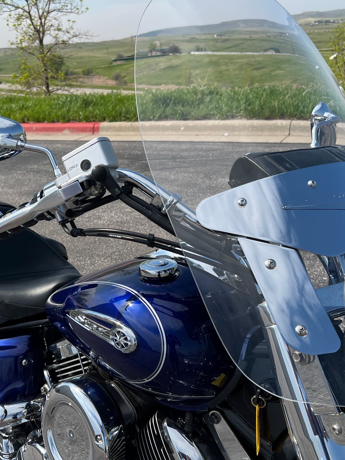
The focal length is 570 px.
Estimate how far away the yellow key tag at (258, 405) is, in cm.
127.6
